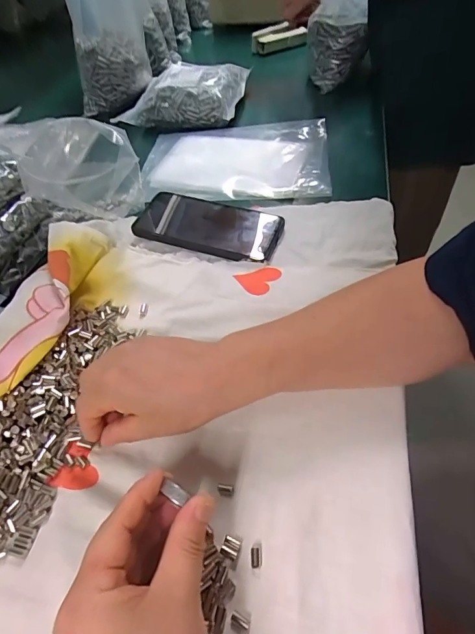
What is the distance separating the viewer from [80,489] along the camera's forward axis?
0.276 metres

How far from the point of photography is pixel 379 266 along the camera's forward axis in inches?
15.64

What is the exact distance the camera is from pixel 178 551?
0.197m

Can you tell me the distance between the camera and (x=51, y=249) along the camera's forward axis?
15.38 inches

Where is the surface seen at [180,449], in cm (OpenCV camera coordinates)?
(-4.2, 9.6, 28.8)

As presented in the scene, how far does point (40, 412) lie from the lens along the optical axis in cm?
30.5

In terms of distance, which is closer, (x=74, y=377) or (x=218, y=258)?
(x=74, y=377)

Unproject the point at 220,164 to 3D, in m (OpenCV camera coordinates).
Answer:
(-0.022, -0.206, 0.531)

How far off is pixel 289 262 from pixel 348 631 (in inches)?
11.80

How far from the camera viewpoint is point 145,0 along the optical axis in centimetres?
71.7

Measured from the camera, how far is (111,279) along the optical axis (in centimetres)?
40.9

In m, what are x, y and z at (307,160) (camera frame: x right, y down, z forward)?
(0.092, -0.206, 0.520)

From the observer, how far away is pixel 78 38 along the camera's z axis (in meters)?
0.649

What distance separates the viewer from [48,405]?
0.310 metres

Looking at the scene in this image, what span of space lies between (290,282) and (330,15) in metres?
0.512

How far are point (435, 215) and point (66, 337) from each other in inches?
28.28

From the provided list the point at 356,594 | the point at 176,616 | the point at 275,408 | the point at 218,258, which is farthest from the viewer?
the point at 218,258

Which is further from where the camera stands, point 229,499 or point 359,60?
point 359,60

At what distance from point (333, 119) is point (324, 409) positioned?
0.487m

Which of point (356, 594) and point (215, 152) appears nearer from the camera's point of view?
point (356, 594)

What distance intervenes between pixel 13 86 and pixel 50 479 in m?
1.239

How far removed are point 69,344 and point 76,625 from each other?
226 mm

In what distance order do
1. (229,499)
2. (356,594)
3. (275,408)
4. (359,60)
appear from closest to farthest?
(356,594)
(229,499)
(275,408)
(359,60)
